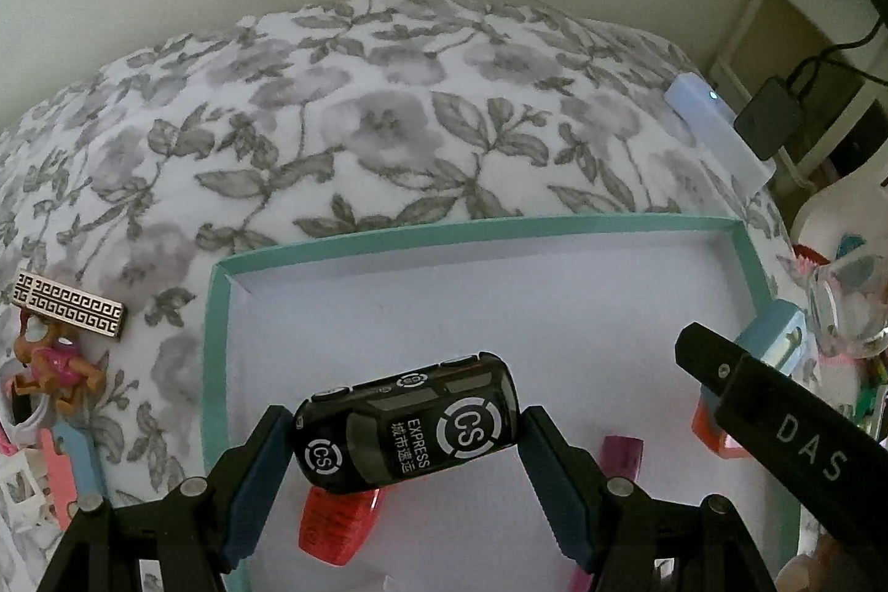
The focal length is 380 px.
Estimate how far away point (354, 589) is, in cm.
12.5
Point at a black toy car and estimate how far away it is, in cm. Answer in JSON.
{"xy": [408, 423], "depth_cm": 9.9}
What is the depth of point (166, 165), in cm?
20.7
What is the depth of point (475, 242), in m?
0.163
